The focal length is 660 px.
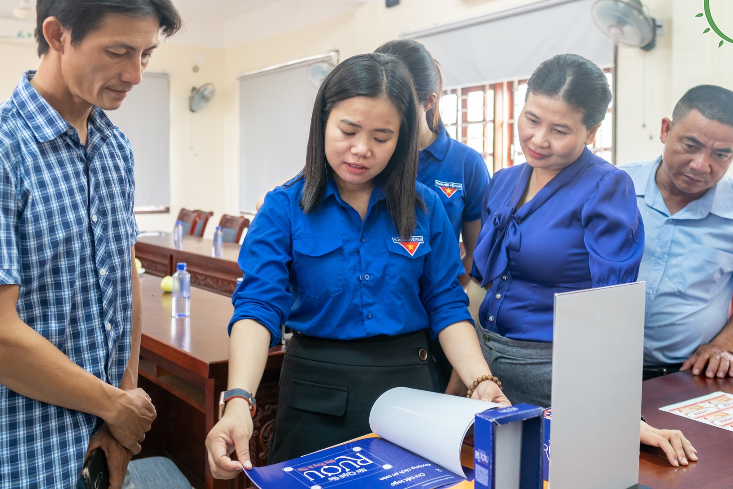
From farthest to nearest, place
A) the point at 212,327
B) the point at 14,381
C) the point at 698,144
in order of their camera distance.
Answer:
1. the point at 212,327
2. the point at 698,144
3. the point at 14,381

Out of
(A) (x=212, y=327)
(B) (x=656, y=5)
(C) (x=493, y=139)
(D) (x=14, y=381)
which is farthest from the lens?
(C) (x=493, y=139)

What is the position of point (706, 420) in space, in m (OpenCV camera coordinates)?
(0.72, 0.37, 1.40)

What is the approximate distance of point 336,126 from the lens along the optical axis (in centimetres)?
128

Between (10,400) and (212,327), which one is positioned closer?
(10,400)

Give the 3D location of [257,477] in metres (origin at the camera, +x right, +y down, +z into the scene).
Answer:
(-0.17, 0.36, 1.02)

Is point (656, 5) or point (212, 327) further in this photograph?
point (656, 5)

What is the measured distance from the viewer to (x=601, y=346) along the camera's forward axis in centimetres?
95

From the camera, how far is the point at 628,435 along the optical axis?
1.03 meters

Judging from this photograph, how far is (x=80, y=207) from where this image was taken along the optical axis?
1.10m

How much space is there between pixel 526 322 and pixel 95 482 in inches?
37.2

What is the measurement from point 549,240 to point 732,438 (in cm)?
52

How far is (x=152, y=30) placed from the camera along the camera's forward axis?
1132 millimetres

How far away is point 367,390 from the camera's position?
1.29 m

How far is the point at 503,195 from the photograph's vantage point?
1665 millimetres

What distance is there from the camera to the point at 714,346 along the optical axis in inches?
71.5

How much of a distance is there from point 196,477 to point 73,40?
78.7 inches

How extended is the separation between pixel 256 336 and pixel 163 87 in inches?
307

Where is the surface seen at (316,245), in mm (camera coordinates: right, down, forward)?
(-98, 3, 1302)

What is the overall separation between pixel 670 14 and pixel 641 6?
21cm

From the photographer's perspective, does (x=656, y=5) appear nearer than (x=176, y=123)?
Yes

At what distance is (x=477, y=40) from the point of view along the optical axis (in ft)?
17.7

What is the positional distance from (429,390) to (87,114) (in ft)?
2.80
